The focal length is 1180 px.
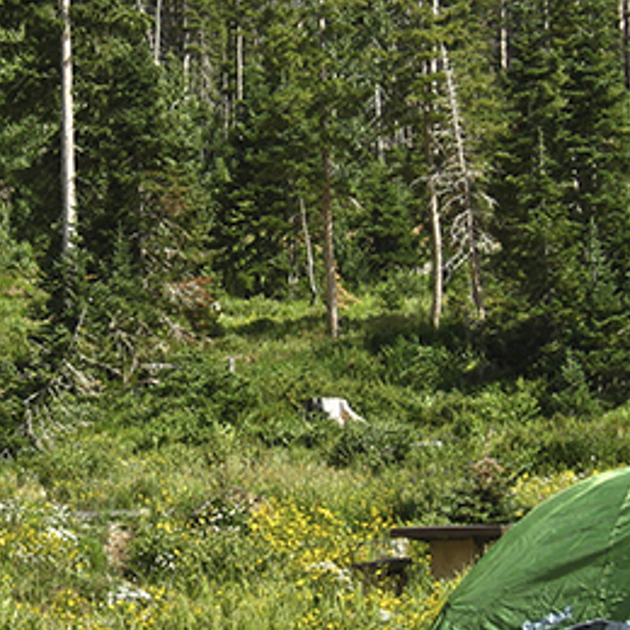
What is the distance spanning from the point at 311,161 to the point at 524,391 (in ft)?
39.2

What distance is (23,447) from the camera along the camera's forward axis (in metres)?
26.2

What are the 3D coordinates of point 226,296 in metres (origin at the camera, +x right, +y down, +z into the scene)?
(-3.34, -0.72, 44.80)

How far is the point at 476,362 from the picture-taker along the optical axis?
3545cm

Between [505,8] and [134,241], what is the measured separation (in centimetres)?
4178

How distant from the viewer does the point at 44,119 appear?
35636 millimetres

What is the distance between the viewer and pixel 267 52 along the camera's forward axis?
138 feet

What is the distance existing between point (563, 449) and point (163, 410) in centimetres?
1010

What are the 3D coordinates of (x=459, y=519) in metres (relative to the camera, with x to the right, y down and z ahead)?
(2.02, 2.85, 16.84)

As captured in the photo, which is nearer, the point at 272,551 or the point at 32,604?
the point at 32,604

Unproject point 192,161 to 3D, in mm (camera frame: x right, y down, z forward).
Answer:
(-4130, -5212, 39714)

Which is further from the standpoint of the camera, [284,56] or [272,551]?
[284,56]

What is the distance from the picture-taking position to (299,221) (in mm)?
45672

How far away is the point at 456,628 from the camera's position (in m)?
8.17

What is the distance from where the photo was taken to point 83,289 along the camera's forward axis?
2866 cm

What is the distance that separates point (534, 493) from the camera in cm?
1922

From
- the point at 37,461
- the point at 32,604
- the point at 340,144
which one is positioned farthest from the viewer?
the point at 340,144

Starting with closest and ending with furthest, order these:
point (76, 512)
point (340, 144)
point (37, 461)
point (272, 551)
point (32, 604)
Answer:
point (32, 604) → point (272, 551) → point (76, 512) → point (37, 461) → point (340, 144)

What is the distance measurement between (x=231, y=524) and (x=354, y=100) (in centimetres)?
2455

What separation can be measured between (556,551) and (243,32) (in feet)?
211

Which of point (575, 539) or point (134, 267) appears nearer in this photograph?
point (575, 539)

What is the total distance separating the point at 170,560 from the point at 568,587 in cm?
772

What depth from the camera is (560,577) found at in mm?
8054
